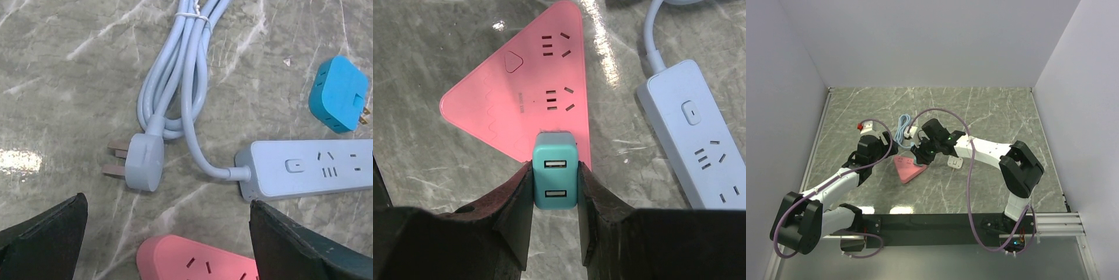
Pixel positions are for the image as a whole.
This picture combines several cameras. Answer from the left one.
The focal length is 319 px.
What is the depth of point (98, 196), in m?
0.214
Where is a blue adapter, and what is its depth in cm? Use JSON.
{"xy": [340, 94], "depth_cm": 29.9}
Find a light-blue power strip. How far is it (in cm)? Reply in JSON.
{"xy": [319, 165], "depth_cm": 25.8}
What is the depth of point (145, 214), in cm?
22.7
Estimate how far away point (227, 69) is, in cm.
26.8
